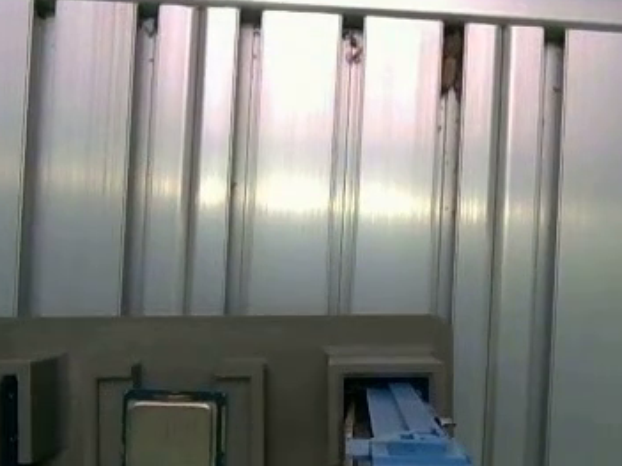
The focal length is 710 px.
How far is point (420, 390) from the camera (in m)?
0.23
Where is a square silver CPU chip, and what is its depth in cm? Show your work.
Pixel: (172, 431)
Edge pixels: (124, 438), (220, 444)
Span in pixels = √((220 − 124)² + (444 − 438)²) = 96 px
Real span ≈ 3.4 cm
Depth = focal length × real span ÷ span in pixels = 710 × 3.4 ÷ 96 = 25.1 cm
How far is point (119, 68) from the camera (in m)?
0.27
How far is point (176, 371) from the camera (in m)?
0.26
